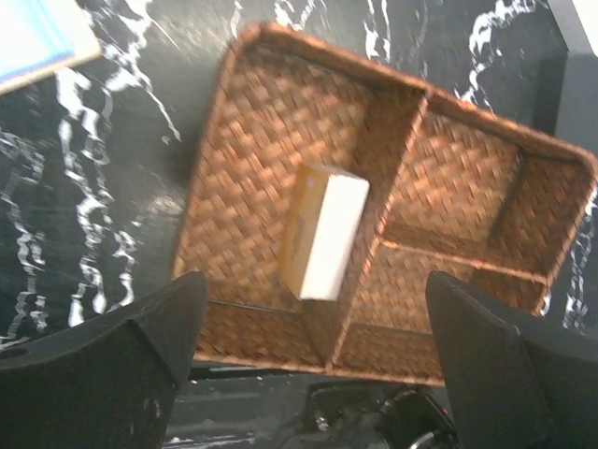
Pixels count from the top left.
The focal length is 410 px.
### Report the depth difference of the spot at pixel column 506, row 37 with respect to the spot at pixel column 443, row 324. Roughly is fine.
18 centimetres

### How much farther into the scene does the spot at pixel column 511, row 271 lie than the spot at pixel column 56, row 353? Roughly is fine.
20 centimetres

### depth of the spot at pixel column 384, row 231
Roughly is fine.
27 centimetres

